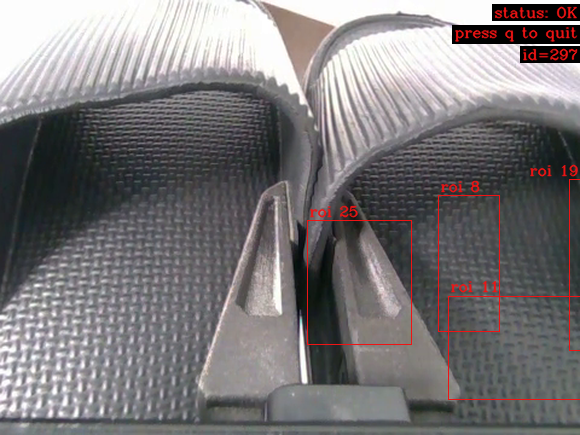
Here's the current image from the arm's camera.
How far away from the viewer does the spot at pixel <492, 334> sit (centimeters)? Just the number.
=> 14.8
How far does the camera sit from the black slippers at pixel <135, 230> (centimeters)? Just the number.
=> 14.9
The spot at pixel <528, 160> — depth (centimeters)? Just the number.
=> 17.3
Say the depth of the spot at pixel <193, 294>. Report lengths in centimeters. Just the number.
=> 14.0
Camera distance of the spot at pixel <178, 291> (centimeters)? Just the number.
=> 14.0
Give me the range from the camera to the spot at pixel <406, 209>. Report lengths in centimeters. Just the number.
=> 15.9
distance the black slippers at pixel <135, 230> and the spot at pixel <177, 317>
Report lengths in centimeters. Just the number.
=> 3.8
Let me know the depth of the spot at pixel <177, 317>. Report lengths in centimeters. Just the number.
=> 13.6
